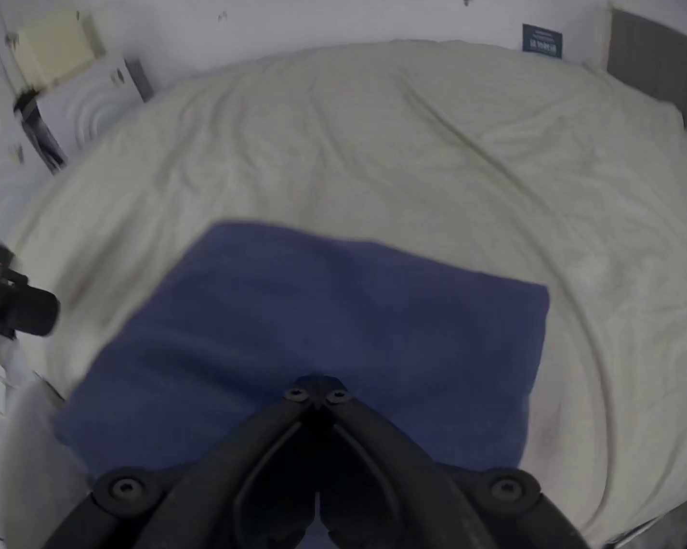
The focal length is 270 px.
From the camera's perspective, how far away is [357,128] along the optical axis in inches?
11.57

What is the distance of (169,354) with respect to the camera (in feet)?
0.479

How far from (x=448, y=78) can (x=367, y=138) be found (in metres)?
0.266

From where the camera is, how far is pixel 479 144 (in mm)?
250

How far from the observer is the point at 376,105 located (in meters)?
0.327

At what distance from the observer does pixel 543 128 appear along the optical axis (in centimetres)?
25.8

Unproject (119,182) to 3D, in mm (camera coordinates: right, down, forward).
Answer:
(-373, -151, 335)

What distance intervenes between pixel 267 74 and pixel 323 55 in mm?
193

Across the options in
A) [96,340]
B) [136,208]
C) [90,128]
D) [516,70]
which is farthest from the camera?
[90,128]

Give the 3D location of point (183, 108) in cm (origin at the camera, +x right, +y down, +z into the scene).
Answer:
(-38.2, -40.3, 50.5)

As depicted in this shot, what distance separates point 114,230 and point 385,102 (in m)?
0.398

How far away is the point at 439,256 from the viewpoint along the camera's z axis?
181 mm

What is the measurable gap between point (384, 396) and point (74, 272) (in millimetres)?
363

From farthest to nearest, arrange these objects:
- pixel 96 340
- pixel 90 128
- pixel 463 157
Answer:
pixel 90 128
pixel 463 157
pixel 96 340

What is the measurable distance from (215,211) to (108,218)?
198 mm

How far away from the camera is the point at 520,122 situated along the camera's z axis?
0.270 metres

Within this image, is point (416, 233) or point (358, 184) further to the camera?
point (358, 184)

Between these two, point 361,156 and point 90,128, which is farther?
point 90,128

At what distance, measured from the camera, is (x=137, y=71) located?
949 mm

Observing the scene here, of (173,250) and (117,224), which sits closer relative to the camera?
(173,250)

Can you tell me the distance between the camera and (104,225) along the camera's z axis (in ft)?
0.873

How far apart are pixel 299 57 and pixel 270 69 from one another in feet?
0.486

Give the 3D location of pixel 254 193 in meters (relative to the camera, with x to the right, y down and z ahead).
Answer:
(-0.086, -0.078, 0.246)
